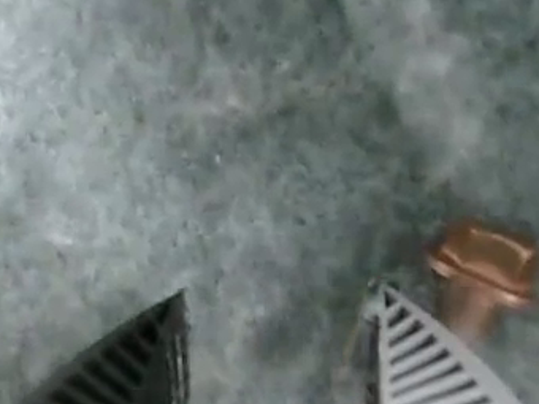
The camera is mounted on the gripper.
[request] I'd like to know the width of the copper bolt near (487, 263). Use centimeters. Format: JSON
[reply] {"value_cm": 1.4}
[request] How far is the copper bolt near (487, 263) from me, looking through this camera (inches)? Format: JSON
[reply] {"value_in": 4.5}
